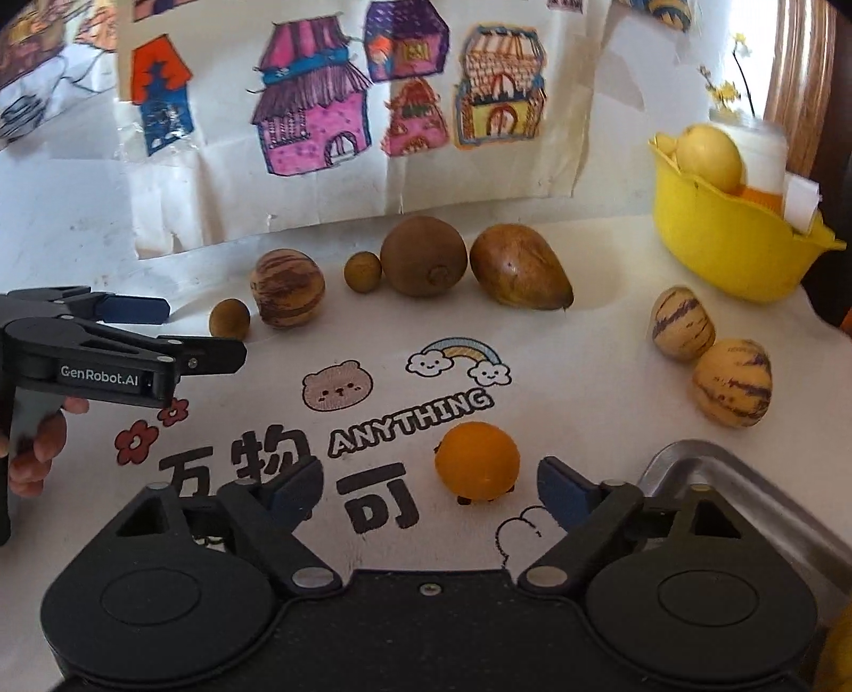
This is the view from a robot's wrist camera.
Which is more close to camera, the metal tray at (738, 488) or the yellow bowl at (732, 241)?
Answer: the metal tray
Does the width of the yellow fruit at (477, 460) exceed 90 millimetres? Answer yes or no.
Answer: no
